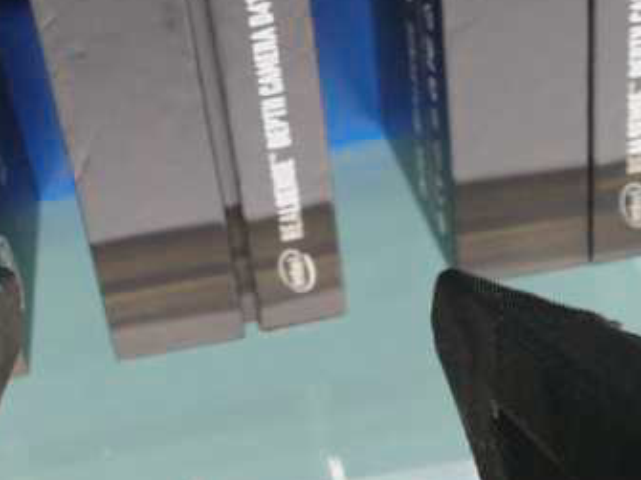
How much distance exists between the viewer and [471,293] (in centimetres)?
14.9

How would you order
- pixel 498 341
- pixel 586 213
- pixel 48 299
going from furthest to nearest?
pixel 48 299 > pixel 586 213 > pixel 498 341

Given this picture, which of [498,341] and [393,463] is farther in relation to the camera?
[393,463]

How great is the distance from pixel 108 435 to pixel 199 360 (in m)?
0.047

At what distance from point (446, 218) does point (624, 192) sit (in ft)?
0.130

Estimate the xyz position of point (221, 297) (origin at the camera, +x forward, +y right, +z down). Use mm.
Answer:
(277, -23, 13)

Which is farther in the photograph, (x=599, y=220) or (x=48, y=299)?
(x=48, y=299)

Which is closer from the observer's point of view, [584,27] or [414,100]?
[584,27]

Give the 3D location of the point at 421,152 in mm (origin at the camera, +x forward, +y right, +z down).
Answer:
(301, 25, -21)

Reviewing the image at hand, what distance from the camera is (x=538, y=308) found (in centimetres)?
14.1

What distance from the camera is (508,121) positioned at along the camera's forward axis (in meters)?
0.268

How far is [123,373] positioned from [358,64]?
111 millimetres

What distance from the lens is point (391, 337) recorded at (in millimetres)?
325

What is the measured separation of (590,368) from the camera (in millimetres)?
118

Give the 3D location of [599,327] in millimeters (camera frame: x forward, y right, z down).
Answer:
(134, 30, 9)

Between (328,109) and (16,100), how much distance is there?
9.0 cm

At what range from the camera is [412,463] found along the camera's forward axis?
0.262 metres

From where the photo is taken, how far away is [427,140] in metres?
0.293

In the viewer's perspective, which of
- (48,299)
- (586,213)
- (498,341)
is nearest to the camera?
(498,341)

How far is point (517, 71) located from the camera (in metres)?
0.262

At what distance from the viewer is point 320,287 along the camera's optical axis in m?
0.281

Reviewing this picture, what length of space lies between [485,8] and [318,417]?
4.02 inches

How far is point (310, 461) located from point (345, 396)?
34 mm
